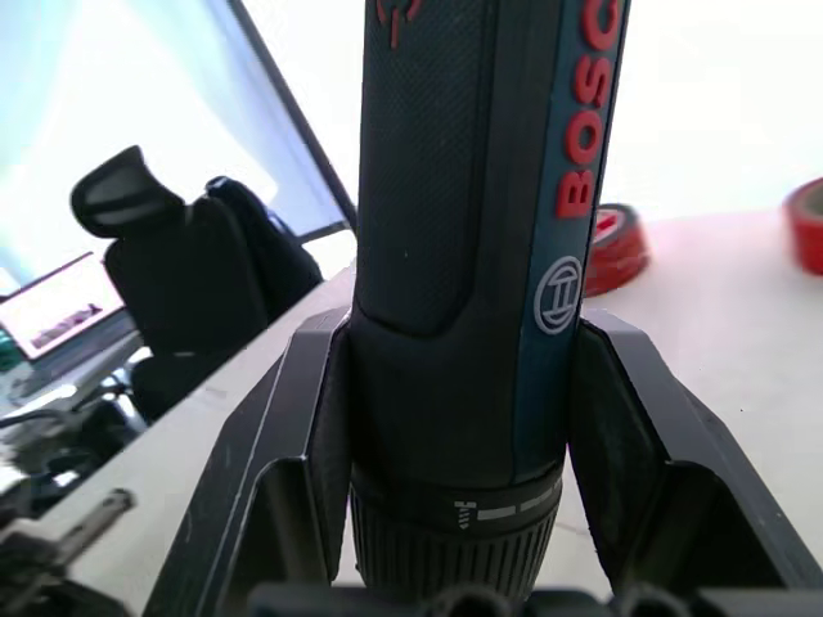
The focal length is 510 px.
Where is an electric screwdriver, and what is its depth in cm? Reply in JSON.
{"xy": [490, 93], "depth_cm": 5.9}
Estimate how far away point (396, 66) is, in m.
0.064
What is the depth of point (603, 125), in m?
0.064
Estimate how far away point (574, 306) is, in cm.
7.3
